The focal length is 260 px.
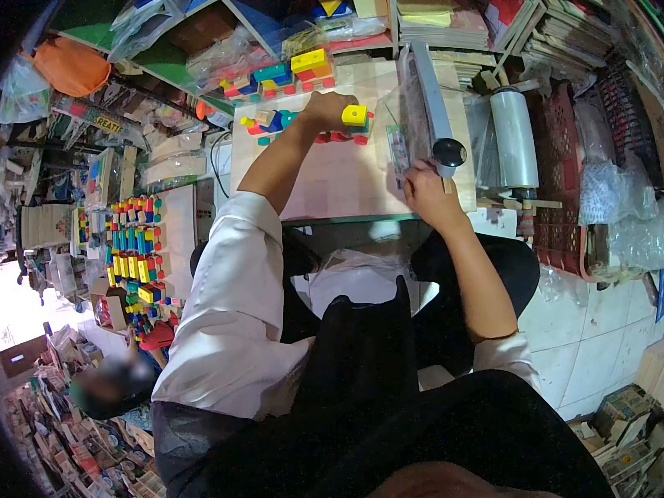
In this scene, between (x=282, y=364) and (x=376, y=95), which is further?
(x=376, y=95)

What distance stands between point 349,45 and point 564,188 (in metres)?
0.726

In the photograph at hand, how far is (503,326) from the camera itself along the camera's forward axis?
0.304 m

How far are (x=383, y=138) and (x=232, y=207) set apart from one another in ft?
1.307

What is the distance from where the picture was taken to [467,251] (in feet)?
1.090

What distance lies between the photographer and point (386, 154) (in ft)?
1.746

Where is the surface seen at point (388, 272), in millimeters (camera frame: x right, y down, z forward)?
(194, 79, 855)

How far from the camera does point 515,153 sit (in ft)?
1.701

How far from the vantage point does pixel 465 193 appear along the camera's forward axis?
490 mm

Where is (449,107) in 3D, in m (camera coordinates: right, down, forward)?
(0.260, -0.324, 0.471)

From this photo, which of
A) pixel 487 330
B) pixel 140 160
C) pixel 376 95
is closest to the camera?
pixel 487 330

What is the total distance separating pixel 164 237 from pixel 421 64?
0.983 m

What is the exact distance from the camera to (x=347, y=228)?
0.892 metres

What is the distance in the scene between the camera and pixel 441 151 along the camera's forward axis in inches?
12.20

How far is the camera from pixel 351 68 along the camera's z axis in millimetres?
535

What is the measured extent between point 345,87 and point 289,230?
54.7 cm

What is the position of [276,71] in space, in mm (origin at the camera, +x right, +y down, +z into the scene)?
(-142, -423, 493)

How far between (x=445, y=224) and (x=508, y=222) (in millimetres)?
611

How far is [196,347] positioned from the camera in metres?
0.152

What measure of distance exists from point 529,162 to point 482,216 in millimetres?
294

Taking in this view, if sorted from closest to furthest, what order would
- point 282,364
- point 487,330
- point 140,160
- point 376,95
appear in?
point 282,364 → point 487,330 → point 376,95 → point 140,160

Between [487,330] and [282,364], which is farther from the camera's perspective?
[487,330]
